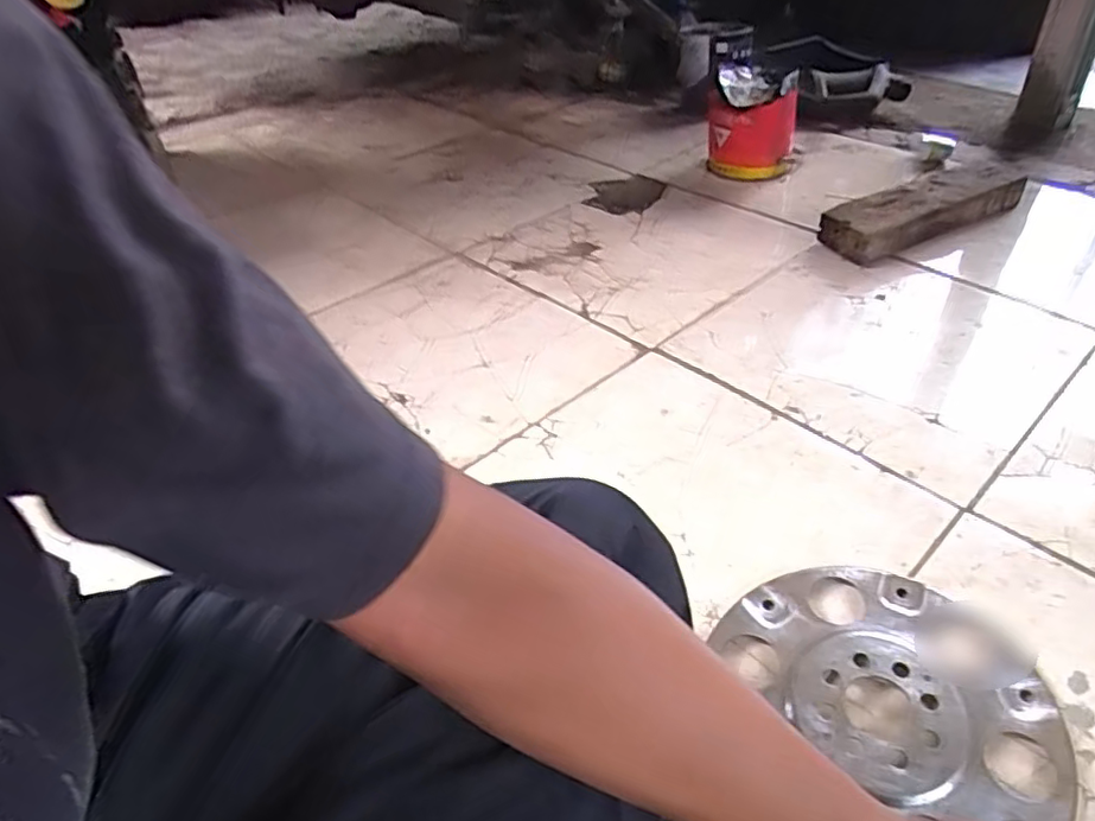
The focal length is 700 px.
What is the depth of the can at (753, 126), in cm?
123.6
